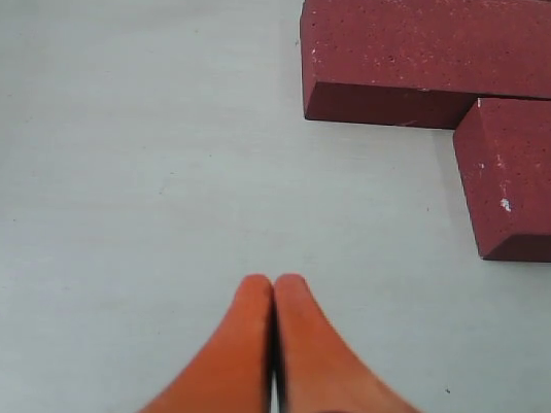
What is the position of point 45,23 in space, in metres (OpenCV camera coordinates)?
(-0.204, -0.163, 0.443)

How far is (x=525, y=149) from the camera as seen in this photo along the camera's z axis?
0.381 metres

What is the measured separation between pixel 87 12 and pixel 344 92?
0.249 metres

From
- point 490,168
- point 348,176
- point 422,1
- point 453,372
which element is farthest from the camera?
point 422,1

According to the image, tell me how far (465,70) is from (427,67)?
3.1 centimetres

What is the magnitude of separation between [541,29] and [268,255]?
315 mm

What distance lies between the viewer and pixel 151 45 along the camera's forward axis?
44.7 cm

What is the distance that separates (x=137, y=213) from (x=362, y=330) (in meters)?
0.179

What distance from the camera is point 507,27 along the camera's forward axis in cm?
44.1

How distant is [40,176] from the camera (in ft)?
1.226

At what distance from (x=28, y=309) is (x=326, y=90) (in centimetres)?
26.3

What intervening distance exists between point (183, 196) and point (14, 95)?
16.4 cm

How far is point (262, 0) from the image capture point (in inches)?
19.34

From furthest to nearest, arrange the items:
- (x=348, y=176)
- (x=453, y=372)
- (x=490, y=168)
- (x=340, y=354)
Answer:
(x=348, y=176), (x=490, y=168), (x=453, y=372), (x=340, y=354)

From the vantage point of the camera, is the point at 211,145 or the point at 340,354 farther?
the point at 211,145

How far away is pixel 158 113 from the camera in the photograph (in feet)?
1.357

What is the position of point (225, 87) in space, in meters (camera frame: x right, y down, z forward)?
(-0.044, -0.104, 0.435)

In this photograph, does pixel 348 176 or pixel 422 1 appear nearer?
pixel 348 176

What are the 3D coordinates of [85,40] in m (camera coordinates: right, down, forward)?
(-0.167, -0.146, 0.439)

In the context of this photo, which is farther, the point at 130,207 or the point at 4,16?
the point at 4,16

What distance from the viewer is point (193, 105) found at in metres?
0.422

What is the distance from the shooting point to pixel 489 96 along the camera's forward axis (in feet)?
1.326

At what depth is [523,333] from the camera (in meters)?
0.366
